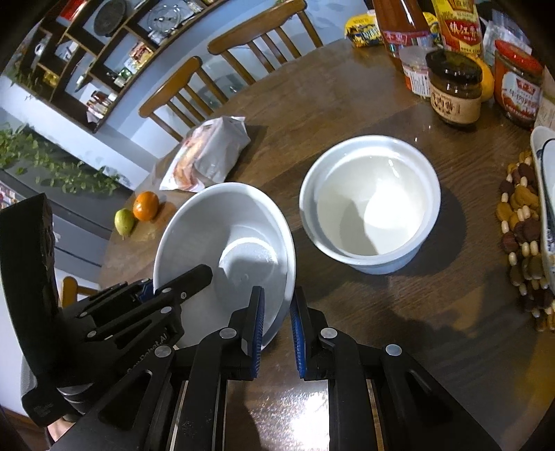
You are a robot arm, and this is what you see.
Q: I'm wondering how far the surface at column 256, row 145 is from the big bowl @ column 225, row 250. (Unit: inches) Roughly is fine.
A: About 7 inches.
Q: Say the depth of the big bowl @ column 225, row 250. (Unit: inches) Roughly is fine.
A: About 7 inches.
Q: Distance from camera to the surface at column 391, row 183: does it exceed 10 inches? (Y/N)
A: N.
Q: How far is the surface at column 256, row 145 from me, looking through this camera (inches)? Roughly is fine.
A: About 11 inches.
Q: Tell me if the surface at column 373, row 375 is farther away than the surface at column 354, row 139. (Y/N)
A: N.
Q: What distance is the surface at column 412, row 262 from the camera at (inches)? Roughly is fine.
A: About 5 inches.
